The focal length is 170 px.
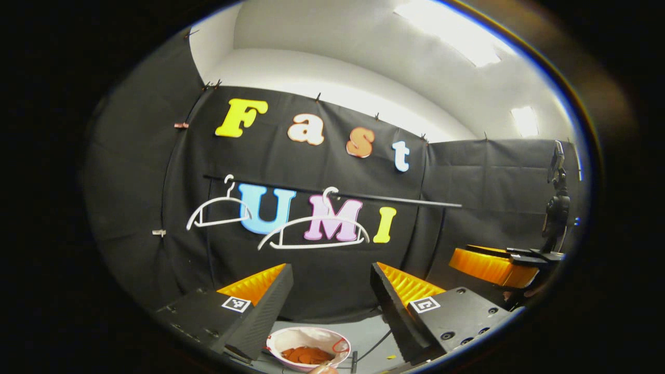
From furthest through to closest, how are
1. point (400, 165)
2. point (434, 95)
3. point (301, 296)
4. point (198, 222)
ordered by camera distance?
1. point (434, 95)
2. point (400, 165)
3. point (301, 296)
4. point (198, 222)

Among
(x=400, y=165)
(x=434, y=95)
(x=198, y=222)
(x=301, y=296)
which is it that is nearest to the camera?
(x=198, y=222)

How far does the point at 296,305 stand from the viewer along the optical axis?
0.849 metres

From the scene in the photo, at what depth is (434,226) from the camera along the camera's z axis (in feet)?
3.200

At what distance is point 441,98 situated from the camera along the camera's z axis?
1.693 metres

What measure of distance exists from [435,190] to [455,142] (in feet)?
1.753

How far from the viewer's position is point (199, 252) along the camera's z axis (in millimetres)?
661

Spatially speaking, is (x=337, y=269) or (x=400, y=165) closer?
(x=337, y=269)

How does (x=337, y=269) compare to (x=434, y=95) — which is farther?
(x=434, y=95)

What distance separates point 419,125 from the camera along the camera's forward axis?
1.742 m

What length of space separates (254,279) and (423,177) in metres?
1.192

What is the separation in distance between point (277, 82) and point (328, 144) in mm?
1109

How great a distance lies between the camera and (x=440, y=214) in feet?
3.022

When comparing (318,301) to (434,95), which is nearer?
(318,301)

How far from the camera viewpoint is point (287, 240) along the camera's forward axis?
2.810 ft

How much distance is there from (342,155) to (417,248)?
3.016 feet

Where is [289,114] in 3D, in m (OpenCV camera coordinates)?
(-0.266, -0.533, 0.914)

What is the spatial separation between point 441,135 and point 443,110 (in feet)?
1.970

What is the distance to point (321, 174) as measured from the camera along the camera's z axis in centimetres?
96.4

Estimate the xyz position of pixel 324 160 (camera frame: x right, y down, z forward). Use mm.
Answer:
(-41, -201, 977)

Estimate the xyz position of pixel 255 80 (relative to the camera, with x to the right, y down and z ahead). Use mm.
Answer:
(-779, -1263, 1210)

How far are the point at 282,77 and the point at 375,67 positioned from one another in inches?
49.75

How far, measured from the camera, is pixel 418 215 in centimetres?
108.3
